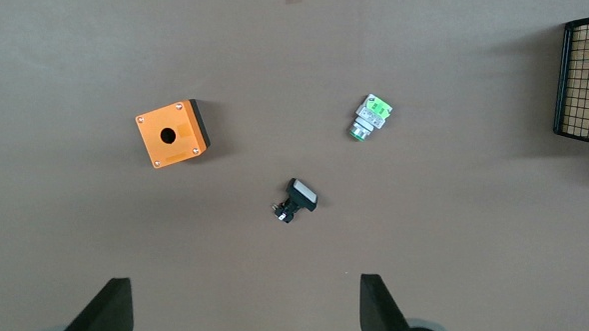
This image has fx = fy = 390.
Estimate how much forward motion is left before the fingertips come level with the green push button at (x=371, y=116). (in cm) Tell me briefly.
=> 38.0 centimetres from the fingertips.
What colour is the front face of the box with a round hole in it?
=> The front face of the box is orange.
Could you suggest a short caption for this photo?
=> A robot gripper hovers over a few small parts scattered on a plain surface.
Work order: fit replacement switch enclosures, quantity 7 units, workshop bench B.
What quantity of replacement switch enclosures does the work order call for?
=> The work order calls for 7 units.
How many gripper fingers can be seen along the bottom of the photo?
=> Two dark gripper fingers can be seen along the bottom.
